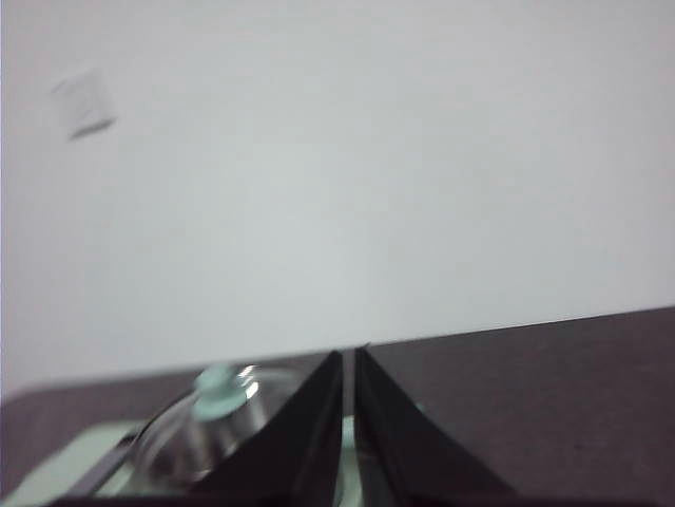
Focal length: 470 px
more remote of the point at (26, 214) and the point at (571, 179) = the point at (26, 214)
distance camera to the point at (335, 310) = 81.1 cm
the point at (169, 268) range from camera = 84.6 cm
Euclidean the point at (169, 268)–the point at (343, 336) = 33.1 cm
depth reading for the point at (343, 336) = 82.0 cm
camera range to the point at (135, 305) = 87.9 cm
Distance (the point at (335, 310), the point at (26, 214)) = 59.4 cm
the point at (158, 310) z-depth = 87.2 cm
